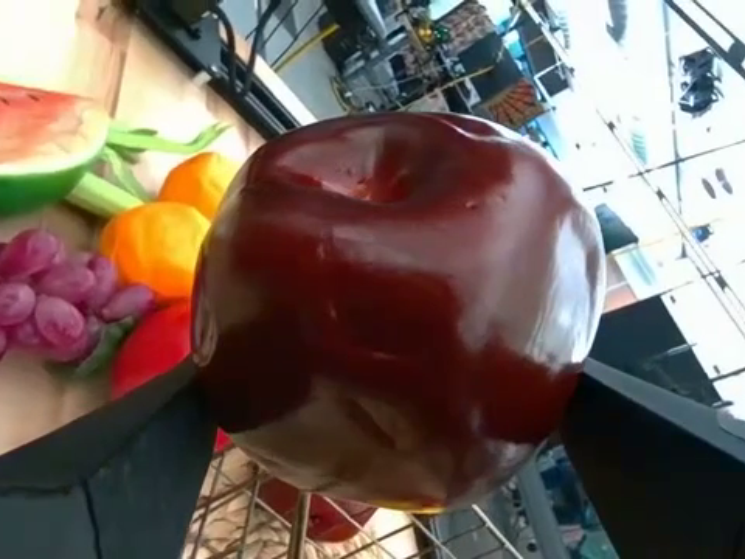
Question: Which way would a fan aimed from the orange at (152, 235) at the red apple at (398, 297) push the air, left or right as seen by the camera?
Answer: right

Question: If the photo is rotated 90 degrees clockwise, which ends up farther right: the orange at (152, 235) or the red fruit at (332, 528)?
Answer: the orange

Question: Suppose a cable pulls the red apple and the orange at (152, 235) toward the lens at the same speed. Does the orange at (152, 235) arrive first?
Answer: no

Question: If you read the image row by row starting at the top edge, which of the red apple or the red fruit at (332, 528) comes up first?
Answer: the red apple

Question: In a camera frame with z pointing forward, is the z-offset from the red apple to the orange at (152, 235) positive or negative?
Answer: positive

